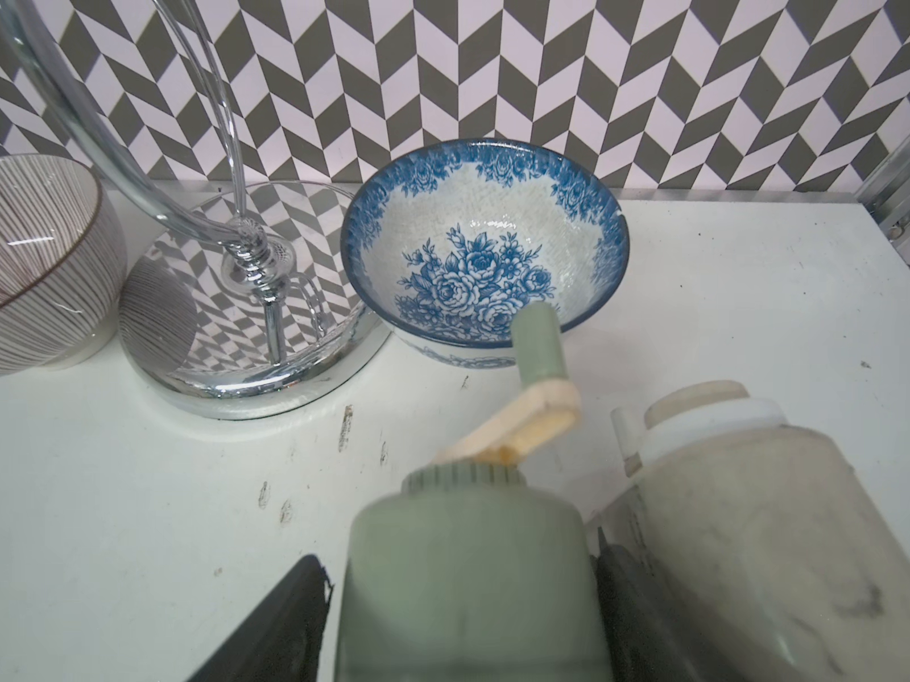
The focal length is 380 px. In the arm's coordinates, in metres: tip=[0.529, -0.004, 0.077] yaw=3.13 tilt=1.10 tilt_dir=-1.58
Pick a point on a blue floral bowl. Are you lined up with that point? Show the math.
Blue floral bowl: at (484, 248)
Where the gripper would land if it went straight down: (431, 597)
Error right in the image ≈ 0.030 m
Error up in the image ≈ 0.152 m
Image right, in the arm's axes = (cos(yaw), sin(yaw)) = (cos(3.13), sin(3.13)) = (-1.000, 0.012)
Image up, in the arm's axes = (-sin(yaw), cos(yaw)) = (-0.012, -1.000)
Move = error right × image right + error up × image up = 0.030 × (-1.000, 0.012) + 0.152 × (-0.012, -1.000) = (-0.032, -0.152) m
Target = tip + move = (0.529, -0.004) + (-0.032, -0.152) = (0.497, -0.156) m
Distance to move = √((-0.032)² + (-0.152)²) = 0.155 m
Lined up (within 0.02 m)? 0.155 ≥ 0.02, so no
